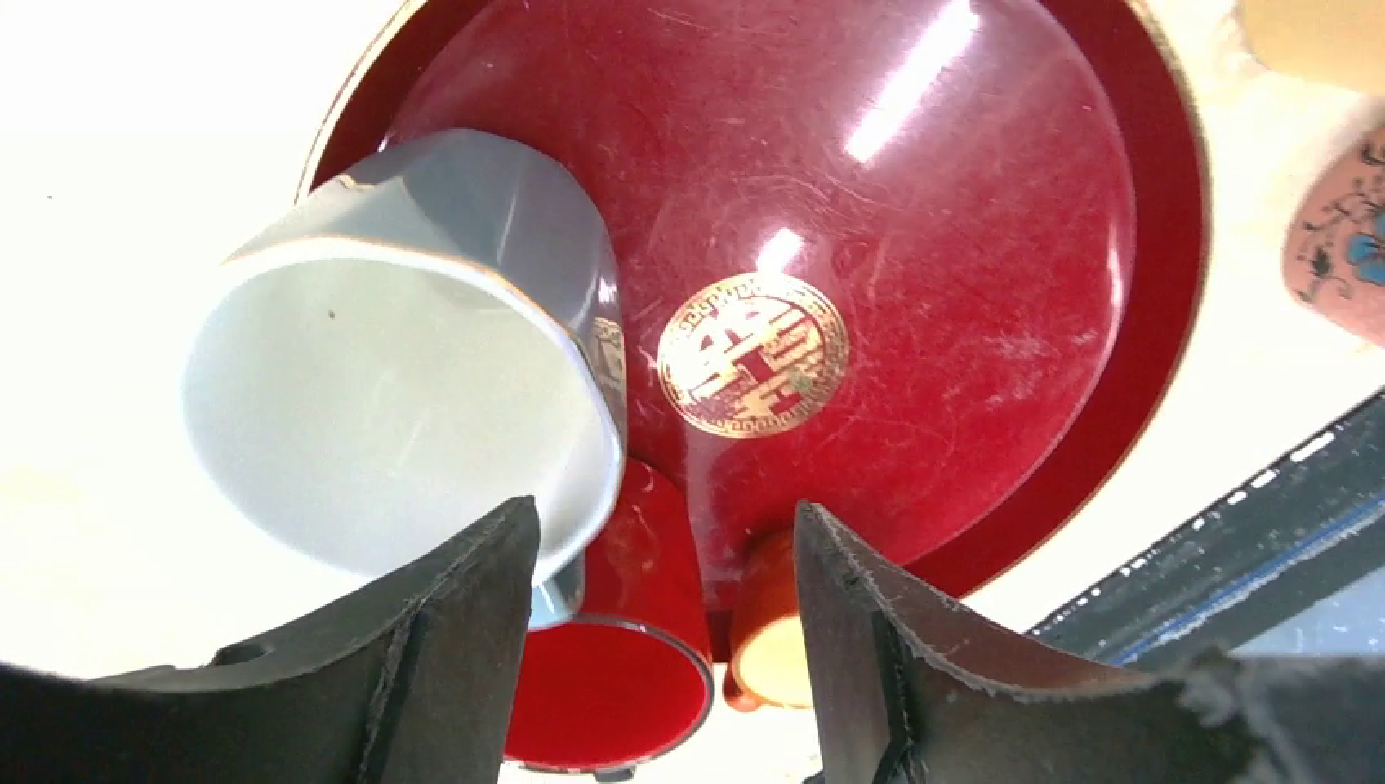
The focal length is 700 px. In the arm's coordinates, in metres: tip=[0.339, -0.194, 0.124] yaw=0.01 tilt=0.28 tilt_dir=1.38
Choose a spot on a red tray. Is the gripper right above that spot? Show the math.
Red tray: at (1016, 489)
Going straight down, the gripper lands at: (659, 295)
Offset right in the picture ≈ 0.154 m
Offset up in the picture ≈ -0.098 m
Picture right, in the arm's axes = (cos(yaw), sin(yaw)) = (cos(0.01), sin(0.01)) = (1.000, 0.010)
Picture up, in the arm's axes = (-sin(yaw), cos(yaw)) = (-0.010, 1.000)
Move = offset right × picture right + offset up × picture up = 0.154 × (1.000, 0.010) + (-0.098) × (-0.010, 1.000) = (0.155, -0.096) m
New position = tip + move = (0.339, -0.194) + (0.155, -0.096) = (0.494, -0.290) m
Length of the move = √(0.155² + (-0.096)²) = 0.182 m
Lined up (within 0.02 m)? 0.182 ≥ 0.02, so no
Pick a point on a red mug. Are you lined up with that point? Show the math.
Red mug: at (618, 686)
Going straight down, the gripper lands at: (659, 295)
Offset right in the picture ≈ -0.018 m
Offset up in the picture ≈ -0.123 m
Picture right, in the arm's axes = (cos(yaw), sin(yaw)) = (cos(0.01), sin(0.01)) = (1.000, 0.010)
Picture up, in the arm's axes = (-sin(yaw), cos(yaw)) = (-0.010, 1.000)
Move = offset right × picture right + offset up × picture up = -0.018 × (1.000, 0.010) + (-0.123) × (-0.010, 1.000) = (-0.017, -0.123) m
New position = tip + move = (0.339, -0.194) + (-0.017, -0.123) = (0.322, -0.317) m
Length of the move = √((-0.017)² + (-0.123)²) = 0.124 m
Lined up (within 0.02 m)? 0.124 ≥ 0.02, so no
